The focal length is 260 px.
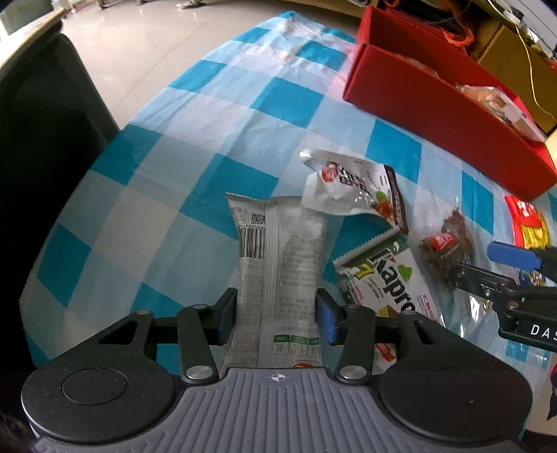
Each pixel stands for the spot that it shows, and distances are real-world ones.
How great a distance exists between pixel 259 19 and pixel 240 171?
89.9 centimetres

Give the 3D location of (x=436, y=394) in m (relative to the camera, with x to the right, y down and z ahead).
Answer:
(0.038, 0.038, 0.045)

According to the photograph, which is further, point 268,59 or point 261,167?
point 268,59

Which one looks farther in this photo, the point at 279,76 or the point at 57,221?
the point at 279,76

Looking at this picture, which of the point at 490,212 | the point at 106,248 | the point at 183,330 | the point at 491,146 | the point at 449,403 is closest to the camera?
the point at 449,403

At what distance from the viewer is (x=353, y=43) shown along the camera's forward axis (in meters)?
0.285

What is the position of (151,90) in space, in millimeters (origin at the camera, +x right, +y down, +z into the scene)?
(-343, -394, 569)

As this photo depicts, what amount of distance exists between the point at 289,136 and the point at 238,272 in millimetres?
117

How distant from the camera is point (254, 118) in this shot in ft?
0.686

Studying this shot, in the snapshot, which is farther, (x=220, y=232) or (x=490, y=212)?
(x=490, y=212)

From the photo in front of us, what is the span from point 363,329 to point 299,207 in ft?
0.329

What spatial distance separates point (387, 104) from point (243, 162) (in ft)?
0.481

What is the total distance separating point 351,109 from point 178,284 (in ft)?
0.708

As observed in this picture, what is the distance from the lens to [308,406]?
0.049 m

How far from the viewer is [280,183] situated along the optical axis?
7.53 inches

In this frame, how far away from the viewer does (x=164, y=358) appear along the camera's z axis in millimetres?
146

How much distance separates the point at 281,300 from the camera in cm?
14.0

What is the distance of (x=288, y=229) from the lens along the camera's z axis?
0.519 feet

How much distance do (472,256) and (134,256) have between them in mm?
273

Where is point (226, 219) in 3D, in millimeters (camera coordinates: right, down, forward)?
(-36, -11, 179)

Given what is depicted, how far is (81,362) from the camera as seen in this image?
0.052 metres

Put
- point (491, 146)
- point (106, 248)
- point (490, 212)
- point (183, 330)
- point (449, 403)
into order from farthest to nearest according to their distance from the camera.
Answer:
point (490, 212), point (491, 146), point (106, 248), point (183, 330), point (449, 403)

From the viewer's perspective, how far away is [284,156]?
19.9cm
